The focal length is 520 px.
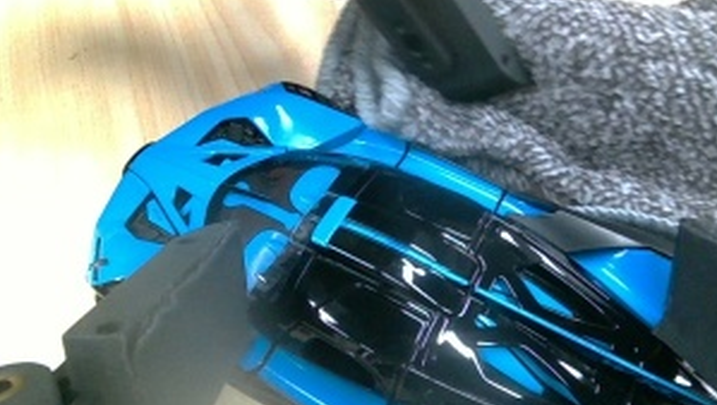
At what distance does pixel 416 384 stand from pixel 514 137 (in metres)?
0.059

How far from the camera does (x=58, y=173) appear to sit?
0.158 m

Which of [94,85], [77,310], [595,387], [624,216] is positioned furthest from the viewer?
[94,85]

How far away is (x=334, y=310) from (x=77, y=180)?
102 millimetres

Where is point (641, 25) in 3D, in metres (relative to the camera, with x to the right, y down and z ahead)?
(0.060, -0.038, 0.106)

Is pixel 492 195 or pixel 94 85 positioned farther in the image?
pixel 94 85

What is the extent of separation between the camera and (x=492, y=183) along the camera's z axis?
0.357 feet

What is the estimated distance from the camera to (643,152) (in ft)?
0.352

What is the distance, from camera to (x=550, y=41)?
0.360 ft

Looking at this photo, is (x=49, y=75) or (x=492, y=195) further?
(x=49, y=75)

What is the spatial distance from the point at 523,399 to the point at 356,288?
3.4 cm

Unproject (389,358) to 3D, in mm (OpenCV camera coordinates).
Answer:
(5, 26, 87)

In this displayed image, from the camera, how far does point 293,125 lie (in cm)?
12.3

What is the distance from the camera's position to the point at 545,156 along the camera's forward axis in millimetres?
113

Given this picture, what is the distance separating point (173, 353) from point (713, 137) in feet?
0.351

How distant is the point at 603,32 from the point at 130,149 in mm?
132

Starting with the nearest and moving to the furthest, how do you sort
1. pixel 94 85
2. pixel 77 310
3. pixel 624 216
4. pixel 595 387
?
pixel 595 387, pixel 624 216, pixel 77 310, pixel 94 85

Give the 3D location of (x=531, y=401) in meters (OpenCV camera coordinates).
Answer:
(0.028, 0.033, 0.082)

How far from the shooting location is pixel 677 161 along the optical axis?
0.105 meters

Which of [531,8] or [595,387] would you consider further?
[531,8]

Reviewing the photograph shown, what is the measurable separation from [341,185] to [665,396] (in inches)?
2.73

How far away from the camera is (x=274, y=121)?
0.407ft

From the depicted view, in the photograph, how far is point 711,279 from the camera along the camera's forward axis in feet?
0.223
